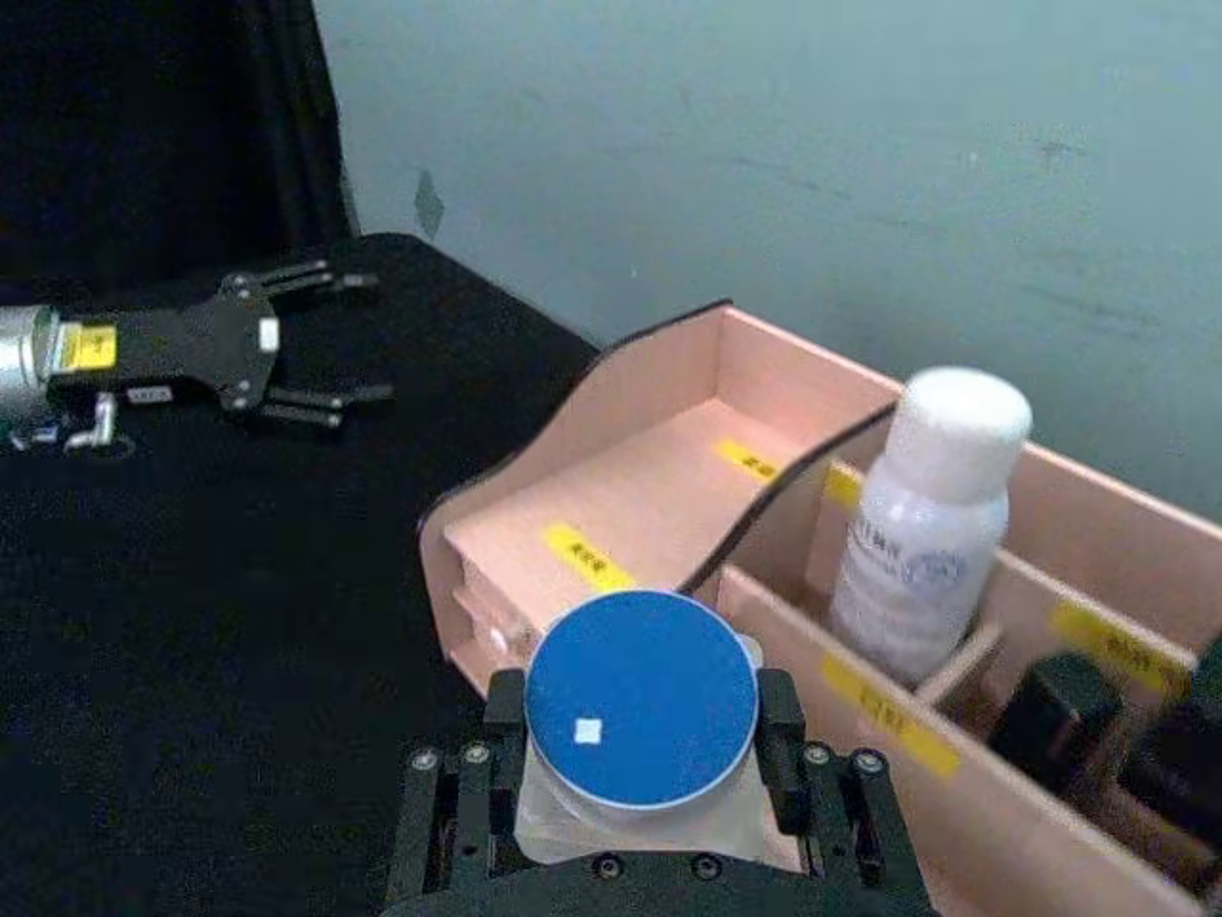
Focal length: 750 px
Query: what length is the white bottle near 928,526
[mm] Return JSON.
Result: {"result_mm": 101}
